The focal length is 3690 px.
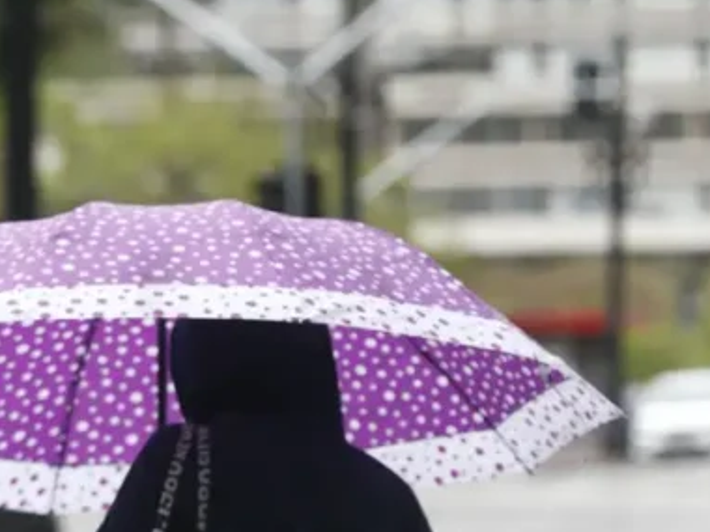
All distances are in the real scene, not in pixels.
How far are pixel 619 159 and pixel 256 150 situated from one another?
461 inches

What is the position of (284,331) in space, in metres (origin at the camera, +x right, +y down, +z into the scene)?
(-0.10, 0.09, 5.25)

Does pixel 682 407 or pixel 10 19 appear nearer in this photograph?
pixel 10 19

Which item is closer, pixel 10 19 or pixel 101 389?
pixel 101 389

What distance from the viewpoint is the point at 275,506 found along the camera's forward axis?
510 centimetres

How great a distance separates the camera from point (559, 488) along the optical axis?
48.1 m

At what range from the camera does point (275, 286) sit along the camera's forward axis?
5.35m

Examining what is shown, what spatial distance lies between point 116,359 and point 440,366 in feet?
1.86

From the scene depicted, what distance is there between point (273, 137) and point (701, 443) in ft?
48.1

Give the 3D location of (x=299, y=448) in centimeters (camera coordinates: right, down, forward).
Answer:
(-8, 26, 515)

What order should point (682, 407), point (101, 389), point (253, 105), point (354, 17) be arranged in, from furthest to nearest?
1. point (253, 105)
2. point (682, 407)
3. point (354, 17)
4. point (101, 389)

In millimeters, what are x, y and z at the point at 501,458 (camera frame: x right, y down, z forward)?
(247, 325, 6221)

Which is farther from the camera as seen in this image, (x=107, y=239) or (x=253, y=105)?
(x=253, y=105)

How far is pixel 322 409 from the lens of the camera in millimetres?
5196

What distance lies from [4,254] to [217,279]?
406 mm

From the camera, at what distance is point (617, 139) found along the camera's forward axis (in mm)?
63638

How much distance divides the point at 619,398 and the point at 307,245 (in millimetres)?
60844

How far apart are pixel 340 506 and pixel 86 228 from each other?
2.42 ft

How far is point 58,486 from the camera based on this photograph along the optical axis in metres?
6.33

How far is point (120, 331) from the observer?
6337 mm

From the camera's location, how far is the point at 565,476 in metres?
53.2

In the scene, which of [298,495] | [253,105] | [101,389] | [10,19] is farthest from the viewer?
[253,105]

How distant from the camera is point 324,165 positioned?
245 feet
